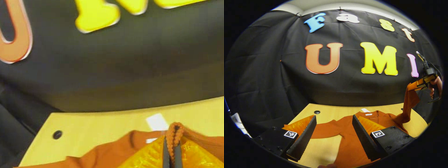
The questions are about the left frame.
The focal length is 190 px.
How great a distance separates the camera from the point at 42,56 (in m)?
0.568

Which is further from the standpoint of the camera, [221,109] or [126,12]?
[221,109]

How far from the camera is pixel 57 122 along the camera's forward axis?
80.6 centimetres

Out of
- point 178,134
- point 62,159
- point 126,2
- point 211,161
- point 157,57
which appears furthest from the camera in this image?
point 62,159

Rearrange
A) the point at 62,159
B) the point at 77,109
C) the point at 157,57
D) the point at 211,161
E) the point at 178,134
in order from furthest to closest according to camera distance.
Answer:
the point at 77,109, the point at 62,159, the point at 157,57, the point at 178,134, the point at 211,161

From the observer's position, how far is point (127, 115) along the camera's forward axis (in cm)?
65.5

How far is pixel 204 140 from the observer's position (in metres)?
0.416

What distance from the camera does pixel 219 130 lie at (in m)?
0.431

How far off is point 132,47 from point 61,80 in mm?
302

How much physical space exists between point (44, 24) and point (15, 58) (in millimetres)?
219

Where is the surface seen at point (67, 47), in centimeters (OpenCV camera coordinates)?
(-13.0, -10.8, 50.7)

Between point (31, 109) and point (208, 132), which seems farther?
point (31, 109)

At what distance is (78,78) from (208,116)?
0.416 metres

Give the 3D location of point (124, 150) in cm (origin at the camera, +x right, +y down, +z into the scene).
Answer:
(2.3, 22.3, 51.9)

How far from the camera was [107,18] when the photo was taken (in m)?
0.408

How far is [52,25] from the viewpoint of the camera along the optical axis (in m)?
0.477

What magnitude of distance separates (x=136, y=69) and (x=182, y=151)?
1.257 ft

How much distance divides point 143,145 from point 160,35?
349mm

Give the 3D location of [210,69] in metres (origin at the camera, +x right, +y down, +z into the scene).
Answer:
(0.250, -0.037, 0.426)

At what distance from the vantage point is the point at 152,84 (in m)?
0.517

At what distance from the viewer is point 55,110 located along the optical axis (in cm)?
81.6

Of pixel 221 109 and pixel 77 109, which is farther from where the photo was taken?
pixel 77 109

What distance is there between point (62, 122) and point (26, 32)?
444 mm
